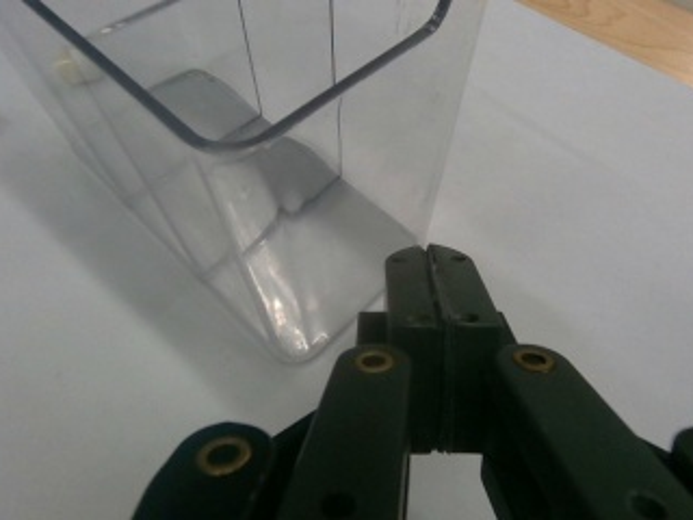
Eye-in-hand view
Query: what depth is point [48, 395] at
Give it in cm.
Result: approximately 13.1 cm
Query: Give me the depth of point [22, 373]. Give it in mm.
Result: approximately 134 mm
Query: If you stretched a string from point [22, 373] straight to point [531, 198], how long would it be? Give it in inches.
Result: approximately 6.5 in
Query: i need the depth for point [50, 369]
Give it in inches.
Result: approximately 5.3 in
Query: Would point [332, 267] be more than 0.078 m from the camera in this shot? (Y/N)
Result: Y
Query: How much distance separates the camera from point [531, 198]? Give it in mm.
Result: approximately 163 mm
